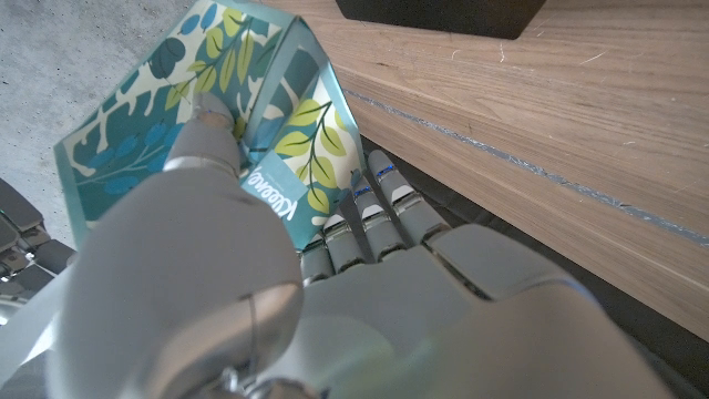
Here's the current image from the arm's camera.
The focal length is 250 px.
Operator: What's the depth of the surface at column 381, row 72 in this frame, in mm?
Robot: 429
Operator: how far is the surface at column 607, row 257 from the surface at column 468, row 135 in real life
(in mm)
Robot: 281
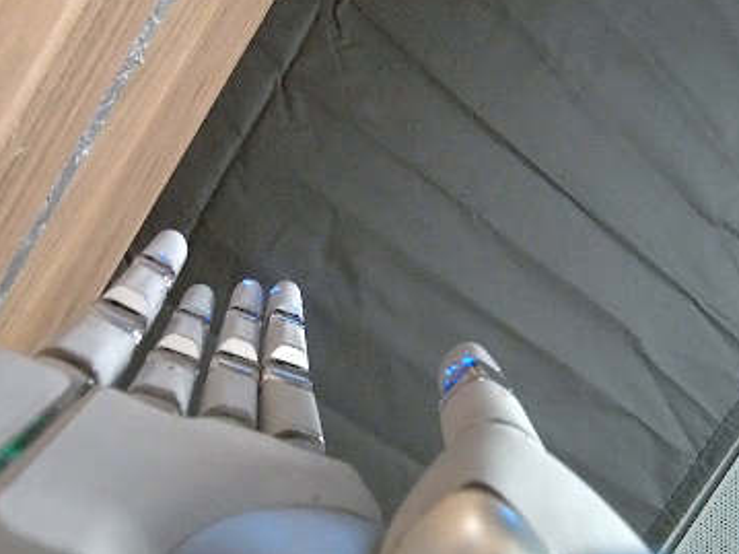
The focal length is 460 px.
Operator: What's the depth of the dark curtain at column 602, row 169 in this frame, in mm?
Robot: 646
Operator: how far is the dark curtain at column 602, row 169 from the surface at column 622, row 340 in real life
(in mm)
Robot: 210
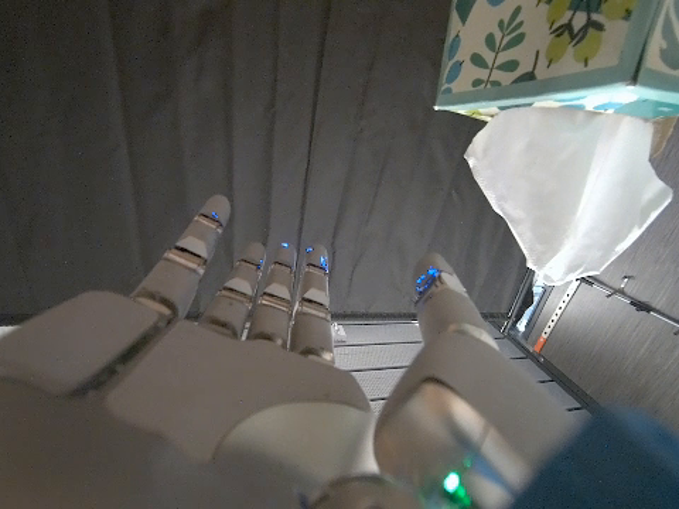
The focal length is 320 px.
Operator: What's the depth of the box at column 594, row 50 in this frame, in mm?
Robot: 140
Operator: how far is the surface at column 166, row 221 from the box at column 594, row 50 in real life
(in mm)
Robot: 723
